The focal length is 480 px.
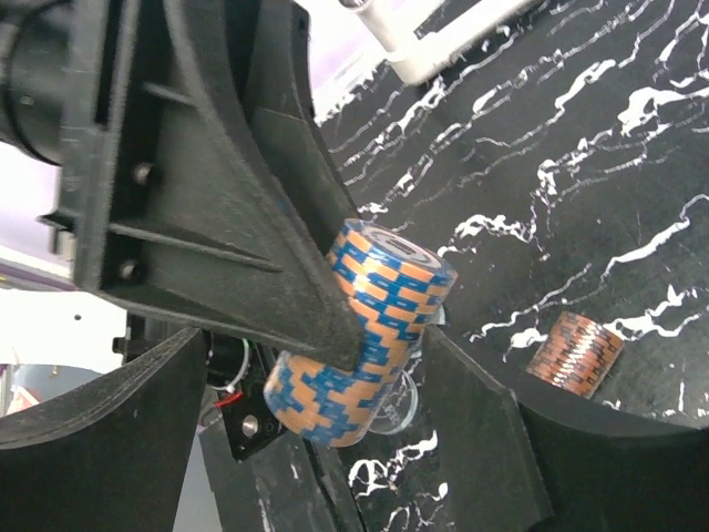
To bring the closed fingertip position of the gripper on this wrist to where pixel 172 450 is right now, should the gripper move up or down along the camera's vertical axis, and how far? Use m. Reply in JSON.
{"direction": "down", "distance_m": 0.023}

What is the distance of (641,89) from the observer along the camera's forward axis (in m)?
0.377

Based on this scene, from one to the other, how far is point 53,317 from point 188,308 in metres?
0.298

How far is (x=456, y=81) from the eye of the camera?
0.480 metres

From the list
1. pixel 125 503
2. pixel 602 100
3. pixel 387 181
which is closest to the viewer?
pixel 125 503

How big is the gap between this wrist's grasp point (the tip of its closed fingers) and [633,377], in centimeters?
25.8

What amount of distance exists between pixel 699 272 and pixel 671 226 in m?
0.035

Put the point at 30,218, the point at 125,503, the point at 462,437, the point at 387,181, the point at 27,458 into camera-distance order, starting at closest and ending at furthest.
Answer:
the point at 27,458 < the point at 125,503 < the point at 462,437 < the point at 387,181 < the point at 30,218

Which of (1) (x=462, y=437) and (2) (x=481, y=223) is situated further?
(2) (x=481, y=223)

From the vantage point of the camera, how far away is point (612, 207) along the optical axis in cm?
36.0

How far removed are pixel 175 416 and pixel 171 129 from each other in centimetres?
7.7

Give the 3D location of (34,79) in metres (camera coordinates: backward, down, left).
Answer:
(-0.142, -0.058, 0.099)

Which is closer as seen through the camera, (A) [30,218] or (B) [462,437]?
(B) [462,437]

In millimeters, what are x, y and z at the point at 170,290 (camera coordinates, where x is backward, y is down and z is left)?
(-142, 8, 56)

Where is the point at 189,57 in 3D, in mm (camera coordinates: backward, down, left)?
(-113, -50, 40)

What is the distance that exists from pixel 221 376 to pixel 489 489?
1.376ft

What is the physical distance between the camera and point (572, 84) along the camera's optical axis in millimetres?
410

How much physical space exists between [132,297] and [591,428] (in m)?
0.119

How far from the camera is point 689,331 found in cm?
30.9

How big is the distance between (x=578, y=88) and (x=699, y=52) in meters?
0.078

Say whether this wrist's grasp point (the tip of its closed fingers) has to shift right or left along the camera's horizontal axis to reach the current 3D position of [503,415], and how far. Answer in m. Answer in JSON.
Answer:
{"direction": "right", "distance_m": 0.039}

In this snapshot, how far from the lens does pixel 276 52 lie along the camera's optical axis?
16.7 centimetres

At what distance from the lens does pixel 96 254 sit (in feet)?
0.415

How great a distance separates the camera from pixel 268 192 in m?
0.128

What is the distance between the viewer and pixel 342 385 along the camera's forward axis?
146mm

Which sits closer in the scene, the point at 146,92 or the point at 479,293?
the point at 146,92

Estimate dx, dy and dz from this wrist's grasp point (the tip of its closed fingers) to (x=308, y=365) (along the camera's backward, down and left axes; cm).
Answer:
(0.0, 1.0, 0.2)
